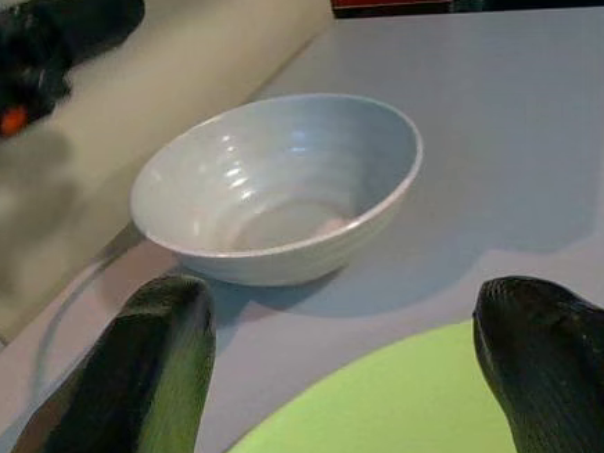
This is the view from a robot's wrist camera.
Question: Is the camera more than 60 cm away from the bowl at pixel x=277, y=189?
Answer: no

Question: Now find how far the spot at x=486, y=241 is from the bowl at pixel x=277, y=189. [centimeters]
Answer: roughly 13.7 cm

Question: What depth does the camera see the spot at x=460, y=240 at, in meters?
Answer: roughly 0.307 m

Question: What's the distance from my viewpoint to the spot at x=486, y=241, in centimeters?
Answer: roughly 30.3 cm

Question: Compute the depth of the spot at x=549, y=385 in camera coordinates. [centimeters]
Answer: roughly 7.4 cm

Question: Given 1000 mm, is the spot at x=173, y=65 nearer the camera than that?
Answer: yes

